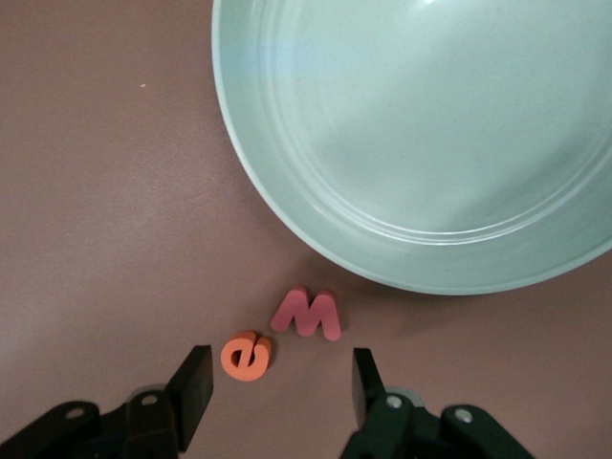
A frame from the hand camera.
left/right distance from the fingertips to the green plate near <288, 211>
In centimetres, please. Answer in a sentence. -> Centering the tool tip on the green plate near <288, 211> calls for a sideways translation of 0.2 cm right.
Along the hand's up/down axis, how far is the green plate near <288, 211> from the gripper's pointing line (centimetres)? Answer in a sentence. -> Seen from the wrist camera, the green plate near <288, 211> sits off the gripper axis vertically, at 6.8 cm up.
